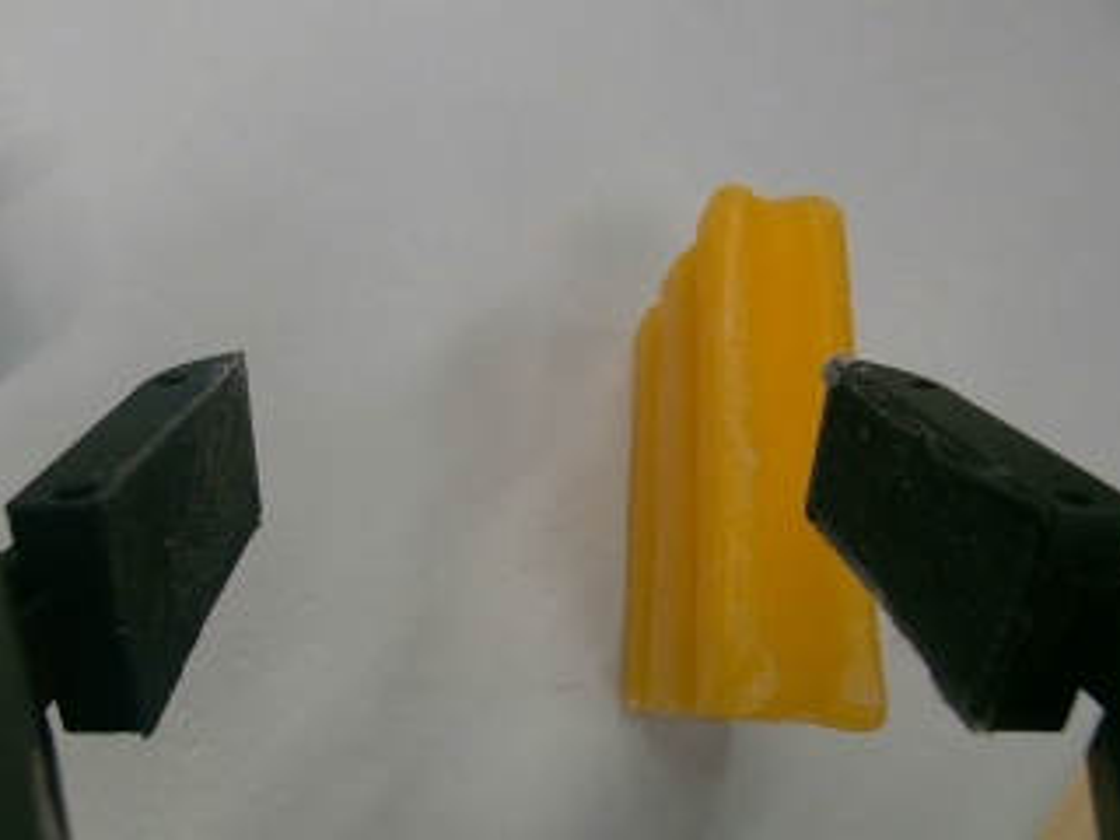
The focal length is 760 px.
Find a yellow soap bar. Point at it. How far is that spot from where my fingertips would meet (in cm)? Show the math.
Where the fingertips would meet: pixel (554, 433), depth ≈ 11.2 cm
Yellow soap bar: pixel (750, 617), depth ≈ 13.2 cm
Ahead = object depth - fingertip depth = 13.2 - 11.2 = 2.0 cm
Right of the fingertips ≈ 3.6 cm
Down from the fingertips ≈ 3.3 cm
Distance = √(ahead² + right² + down²) = √(2.0² + 3.6² + 3.3²) = 5.3 cm
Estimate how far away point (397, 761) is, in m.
0.18
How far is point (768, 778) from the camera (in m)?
0.18
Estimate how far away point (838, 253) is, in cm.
15.9
